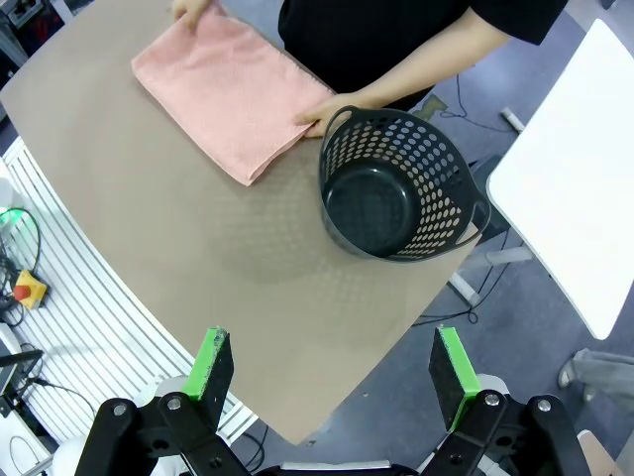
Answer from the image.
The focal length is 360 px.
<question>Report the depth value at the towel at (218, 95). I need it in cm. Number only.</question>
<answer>70.1</answer>
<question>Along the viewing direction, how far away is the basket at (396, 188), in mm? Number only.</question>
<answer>726</answer>
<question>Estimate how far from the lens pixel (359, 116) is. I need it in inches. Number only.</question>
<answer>21.2</answer>
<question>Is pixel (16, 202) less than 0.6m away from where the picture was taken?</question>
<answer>No</answer>
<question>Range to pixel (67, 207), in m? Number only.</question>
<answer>0.645</answer>
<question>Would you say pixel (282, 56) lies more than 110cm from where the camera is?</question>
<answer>No</answer>
